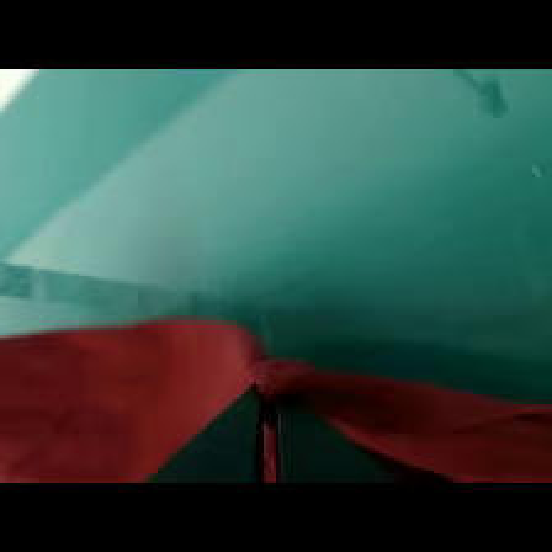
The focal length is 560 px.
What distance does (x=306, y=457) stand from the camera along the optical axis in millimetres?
138

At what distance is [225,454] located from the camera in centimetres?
13.9

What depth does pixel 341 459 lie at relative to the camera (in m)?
0.14

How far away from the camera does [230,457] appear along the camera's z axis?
13.8 cm

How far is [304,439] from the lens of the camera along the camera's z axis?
0.15 m

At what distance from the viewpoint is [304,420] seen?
6.32 inches

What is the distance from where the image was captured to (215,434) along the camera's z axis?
0.15 m
